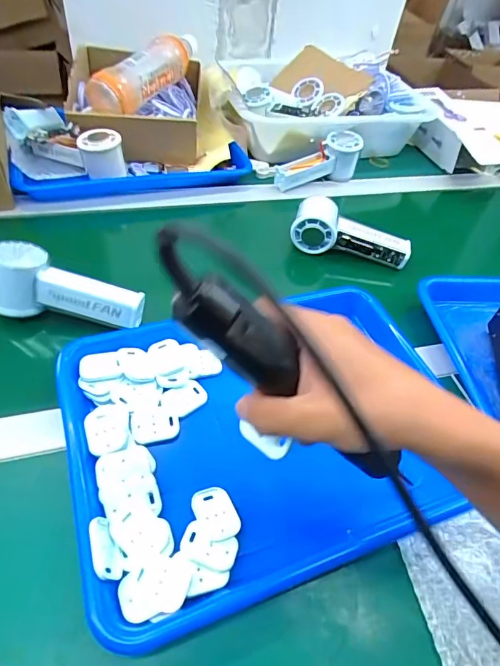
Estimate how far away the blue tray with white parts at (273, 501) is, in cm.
37.6
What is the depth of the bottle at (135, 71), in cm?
64.3
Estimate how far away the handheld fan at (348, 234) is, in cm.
56.1
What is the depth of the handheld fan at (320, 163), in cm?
66.0
